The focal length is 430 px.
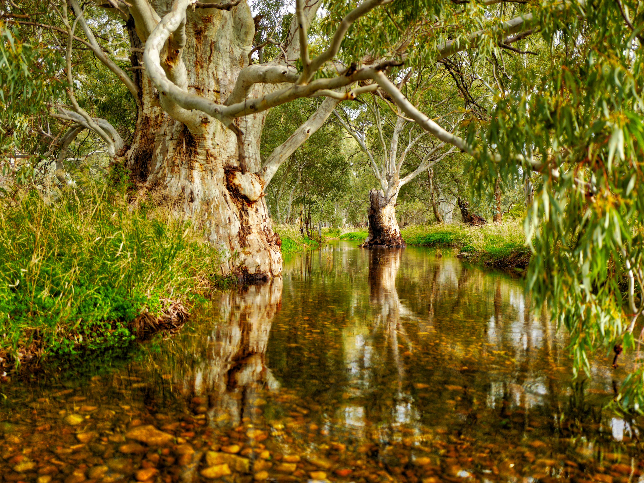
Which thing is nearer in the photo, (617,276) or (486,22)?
(617,276)

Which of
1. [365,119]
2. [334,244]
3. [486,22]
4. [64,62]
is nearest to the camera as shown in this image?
[486,22]

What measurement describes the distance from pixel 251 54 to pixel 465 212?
1826 cm

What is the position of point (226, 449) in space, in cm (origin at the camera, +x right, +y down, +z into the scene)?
(-55, 121, 254)

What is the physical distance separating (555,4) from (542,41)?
11.3 meters

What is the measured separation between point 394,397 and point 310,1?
9.38m

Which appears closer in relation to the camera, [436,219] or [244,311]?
[244,311]

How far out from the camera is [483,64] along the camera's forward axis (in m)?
9.18

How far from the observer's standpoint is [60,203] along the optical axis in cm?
570

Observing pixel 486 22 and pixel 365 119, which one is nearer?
pixel 486 22

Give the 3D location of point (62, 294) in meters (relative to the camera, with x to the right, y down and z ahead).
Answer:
(-2.35, 0.48, 4.01)

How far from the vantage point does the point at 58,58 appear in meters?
7.30

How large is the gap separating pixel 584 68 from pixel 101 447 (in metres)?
4.13

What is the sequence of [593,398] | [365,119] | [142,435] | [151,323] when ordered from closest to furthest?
[142,435]
[593,398]
[151,323]
[365,119]

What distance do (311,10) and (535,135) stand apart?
8519 mm

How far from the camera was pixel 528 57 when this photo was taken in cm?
1328

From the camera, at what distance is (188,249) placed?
240 inches

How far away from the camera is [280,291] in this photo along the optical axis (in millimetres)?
8404

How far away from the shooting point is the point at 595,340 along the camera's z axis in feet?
11.6

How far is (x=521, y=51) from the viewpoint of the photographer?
7881 mm

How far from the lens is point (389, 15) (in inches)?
235

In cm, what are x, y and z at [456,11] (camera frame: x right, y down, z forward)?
(209, -358, 668)

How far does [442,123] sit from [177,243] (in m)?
19.1
